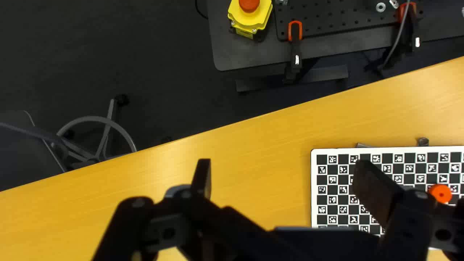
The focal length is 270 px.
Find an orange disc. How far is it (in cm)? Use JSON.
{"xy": [440, 193], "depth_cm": 49.1}
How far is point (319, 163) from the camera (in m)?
0.511
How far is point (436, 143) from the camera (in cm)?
50.4
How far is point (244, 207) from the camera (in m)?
0.548
